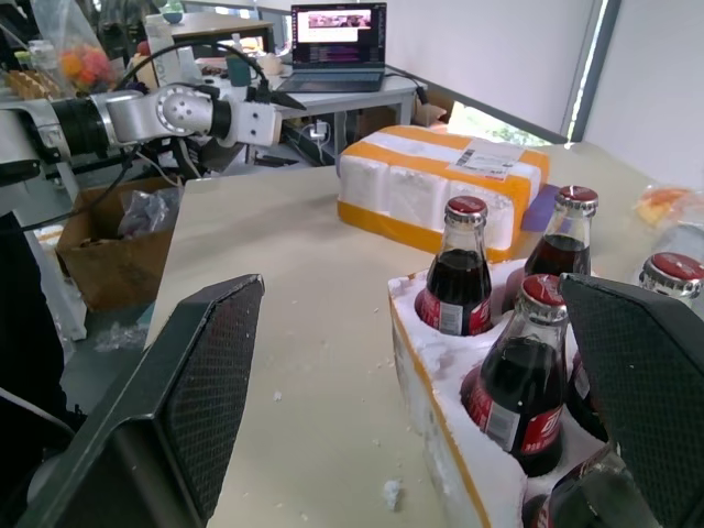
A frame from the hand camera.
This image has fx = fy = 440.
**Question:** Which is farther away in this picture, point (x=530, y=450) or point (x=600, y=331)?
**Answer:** point (x=530, y=450)

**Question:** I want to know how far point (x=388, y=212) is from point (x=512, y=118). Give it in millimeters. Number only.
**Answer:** 772

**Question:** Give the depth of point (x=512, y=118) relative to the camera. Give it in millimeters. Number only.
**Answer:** 1167

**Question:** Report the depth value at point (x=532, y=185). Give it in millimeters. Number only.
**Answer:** 539

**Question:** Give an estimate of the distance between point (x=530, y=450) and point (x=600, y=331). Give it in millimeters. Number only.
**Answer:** 204

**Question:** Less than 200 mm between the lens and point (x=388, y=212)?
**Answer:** No.

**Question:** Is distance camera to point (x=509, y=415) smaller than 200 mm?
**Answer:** No.

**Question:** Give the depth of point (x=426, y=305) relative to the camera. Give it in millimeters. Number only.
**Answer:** 327

